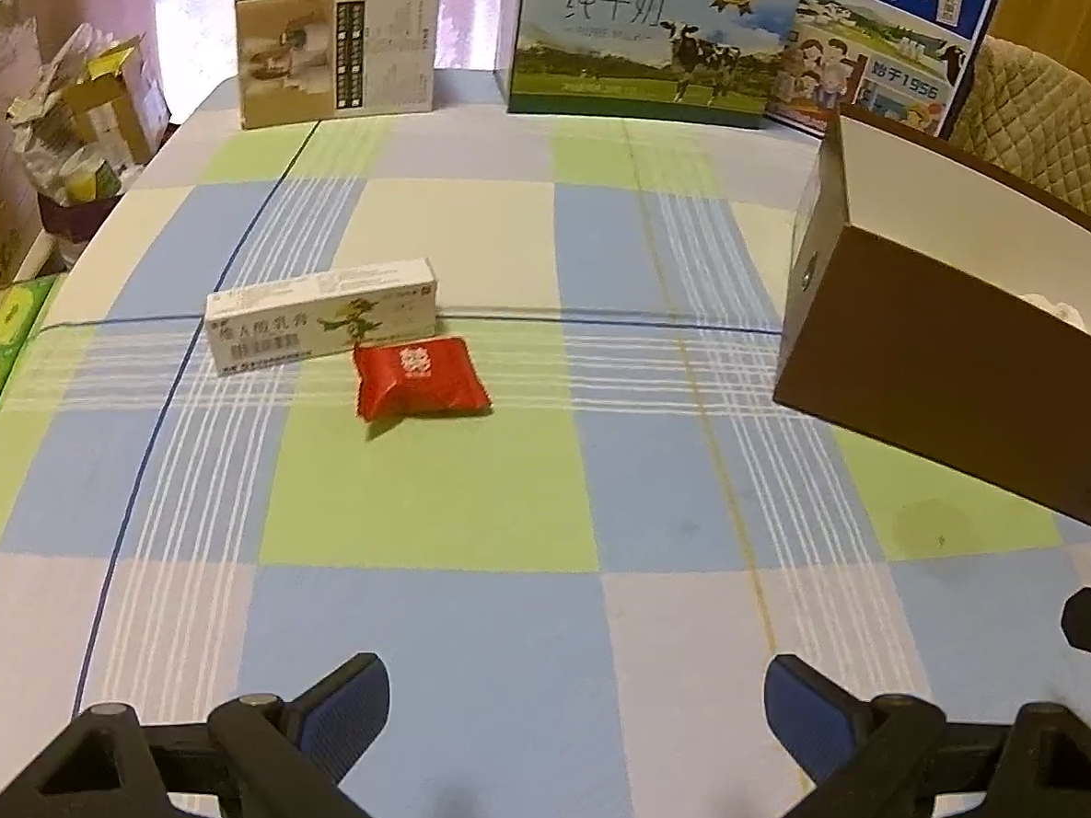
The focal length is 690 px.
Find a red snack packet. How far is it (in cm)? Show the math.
Pixel: (420, 378)
Opposite edges: (418, 341), (425, 416)
Size in pixels = √((425 - 418)² + (416 - 341)²) = 75 px
Actual size ≈ 3.8 cm
Depth = focal length · actual size / size in pixels = 690 · 3.8 / 75 = 35.0 cm
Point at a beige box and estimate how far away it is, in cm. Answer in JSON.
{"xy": [339, 41], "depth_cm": 47.8}
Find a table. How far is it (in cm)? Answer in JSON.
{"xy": [505, 509], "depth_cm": 31.0}
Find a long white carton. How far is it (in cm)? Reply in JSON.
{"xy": [321, 327], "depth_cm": 34.3}
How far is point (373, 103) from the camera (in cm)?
54.1
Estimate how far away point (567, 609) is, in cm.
28.2
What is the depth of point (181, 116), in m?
1.247
